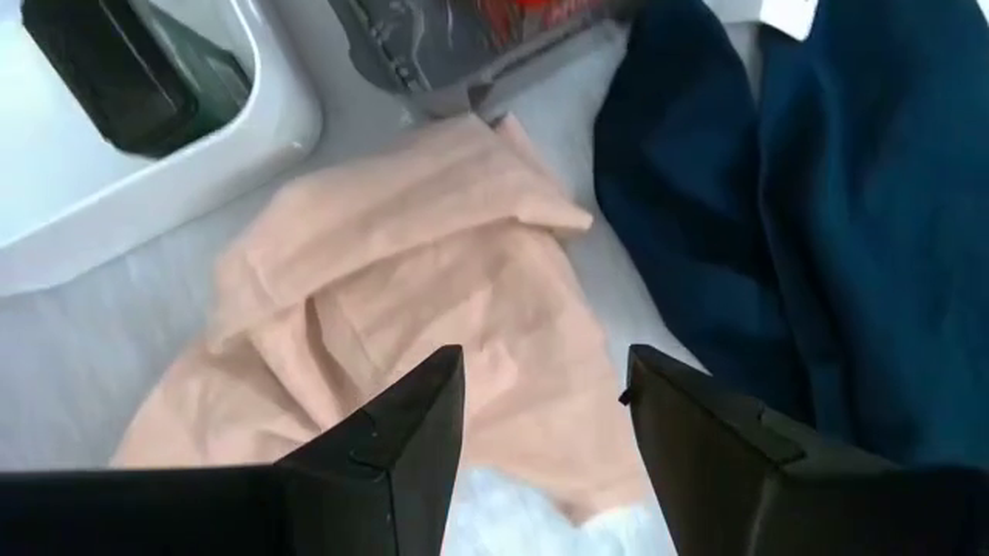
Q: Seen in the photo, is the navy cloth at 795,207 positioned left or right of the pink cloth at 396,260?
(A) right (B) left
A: (A) right
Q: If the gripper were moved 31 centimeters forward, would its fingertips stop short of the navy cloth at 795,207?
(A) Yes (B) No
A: (B) No
